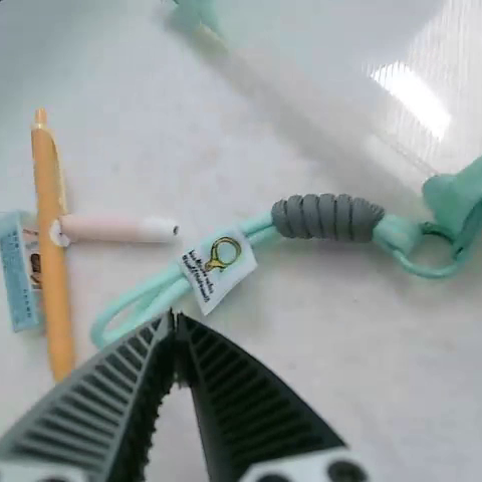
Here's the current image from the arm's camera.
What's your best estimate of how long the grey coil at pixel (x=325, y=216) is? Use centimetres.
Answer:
Approximately 3.4 centimetres.
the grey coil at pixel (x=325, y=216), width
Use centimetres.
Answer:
Approximately 1.5 centimetres.
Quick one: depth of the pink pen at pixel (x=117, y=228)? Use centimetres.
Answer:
Approximately 19.4 centimetres.
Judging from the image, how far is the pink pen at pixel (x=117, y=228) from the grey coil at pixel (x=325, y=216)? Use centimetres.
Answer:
Approximately 9.1 centimetres.
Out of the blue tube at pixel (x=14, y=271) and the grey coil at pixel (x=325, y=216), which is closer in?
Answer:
The grey coil.
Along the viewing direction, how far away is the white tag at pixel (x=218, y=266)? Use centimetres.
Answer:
Approximately 15.1 centimetres.
